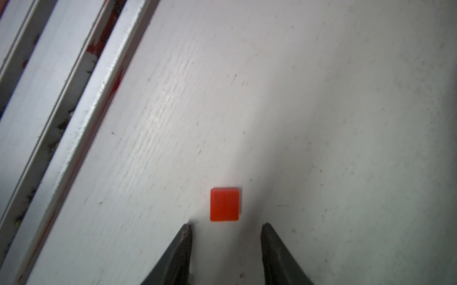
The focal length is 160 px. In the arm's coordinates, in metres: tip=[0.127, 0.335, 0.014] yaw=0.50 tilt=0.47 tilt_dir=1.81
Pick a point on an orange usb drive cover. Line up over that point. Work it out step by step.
Orange usb drive cover: at (224, 204)
Spot straight below the gripper: (226, 227)
Offset right in the image ≈ -0.002 m
Offset up in the image ≈ 0.015 m
Image right, in the arm's axes = (cos(yaw), sin(yaw)) = (cos(0.50), sin(0.50)) = (0.878, 0.479)
Image up, in the arm's axes = (-sin(yaw), cos(yaw)) = (-0.479, 0.878)
Move = offset right · image right + offset up · image up = -0.002 · (0.878, 0.479) + 0.015 · (-0.479, 0.878) = (-0.009, 0.012) m
Target = tip + move = (0.127, 0.335) + (-0.009, 0.012) = (0.118, 0.347) m
Length of the move = √((-0.009)² + 0.012²) = 0.015 m
Lined up before moving (within 0.02 m)? 0.015 < 0.02, so yes
